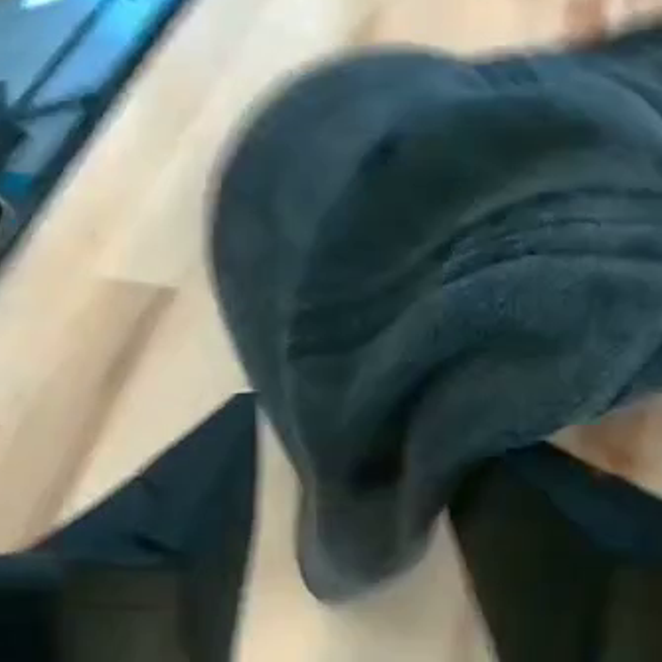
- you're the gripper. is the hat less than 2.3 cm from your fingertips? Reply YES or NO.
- NO
